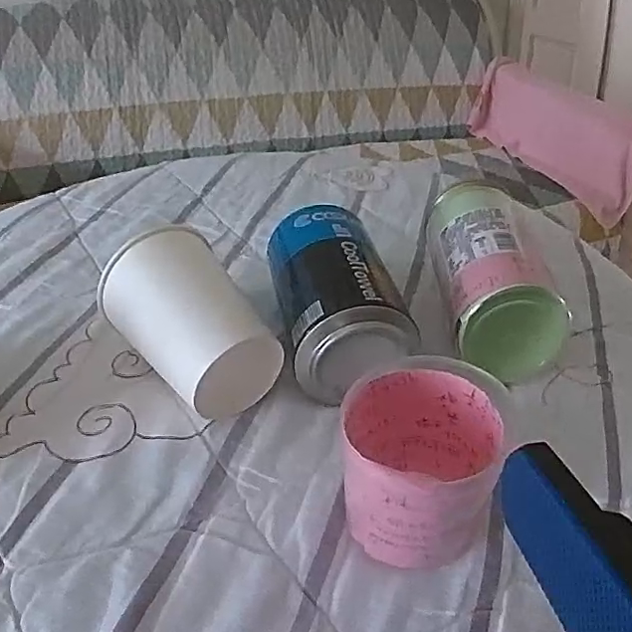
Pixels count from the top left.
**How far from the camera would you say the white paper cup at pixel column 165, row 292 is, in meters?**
I'd say 0.293m.

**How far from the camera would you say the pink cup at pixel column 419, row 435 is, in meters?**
I'd say 0.207m.

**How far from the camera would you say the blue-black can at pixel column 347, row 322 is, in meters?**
I'd say 0.276m.

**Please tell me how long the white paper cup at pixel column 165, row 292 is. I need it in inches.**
I'd put the white paper cup at pixel column 165, row 292 at 4.0in.

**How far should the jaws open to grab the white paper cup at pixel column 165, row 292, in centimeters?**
Probably around 5.6cm.

